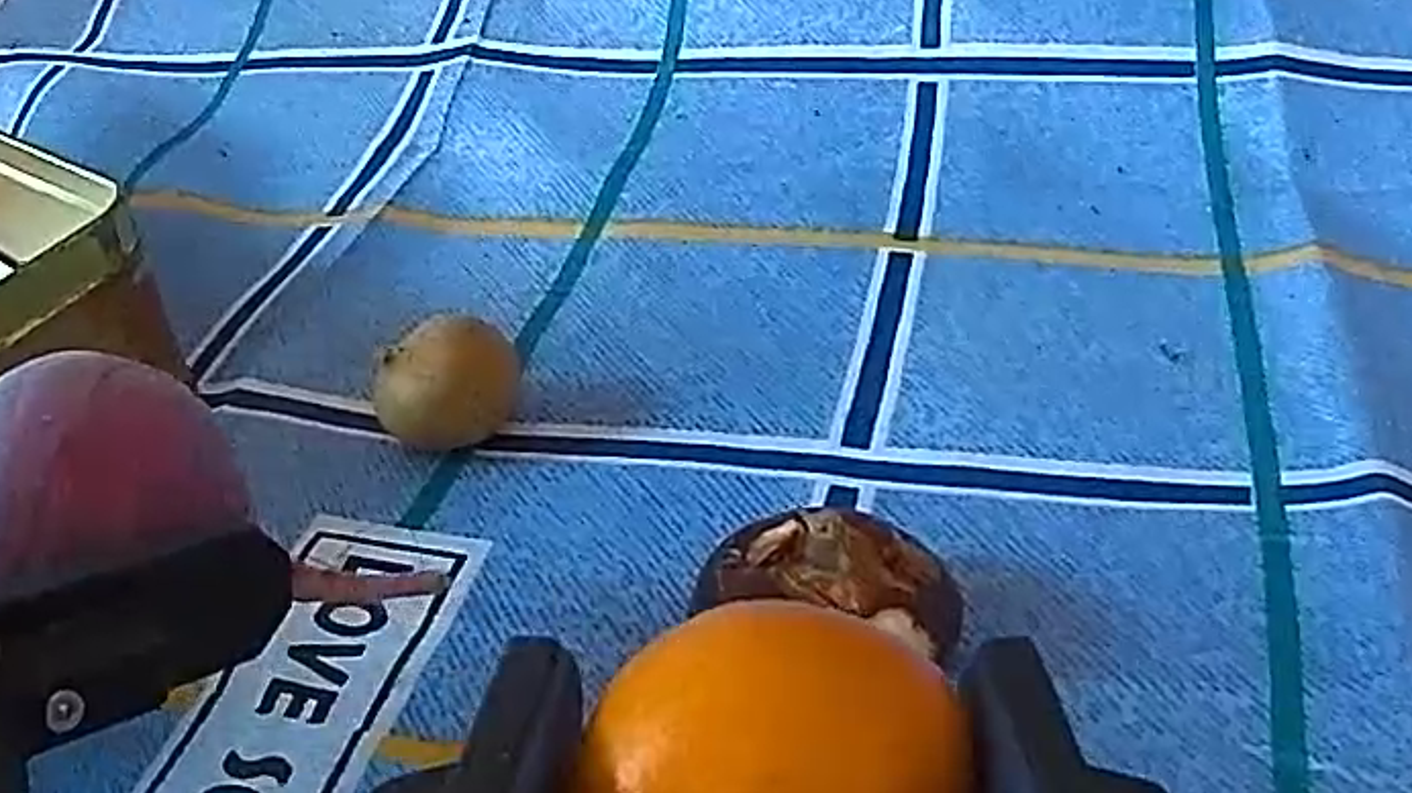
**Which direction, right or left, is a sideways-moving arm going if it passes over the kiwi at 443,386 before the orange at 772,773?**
right

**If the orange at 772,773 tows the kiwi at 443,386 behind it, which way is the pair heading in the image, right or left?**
right

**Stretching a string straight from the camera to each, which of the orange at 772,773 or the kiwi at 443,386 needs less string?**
the orange

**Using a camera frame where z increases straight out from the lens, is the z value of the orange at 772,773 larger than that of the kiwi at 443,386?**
no

